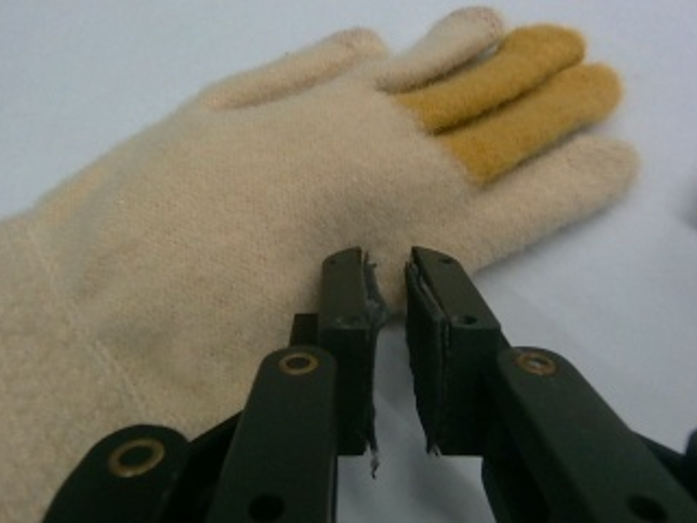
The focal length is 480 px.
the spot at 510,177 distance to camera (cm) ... 10.9
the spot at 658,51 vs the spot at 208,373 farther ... spot at 658,51
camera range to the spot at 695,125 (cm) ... 13.9
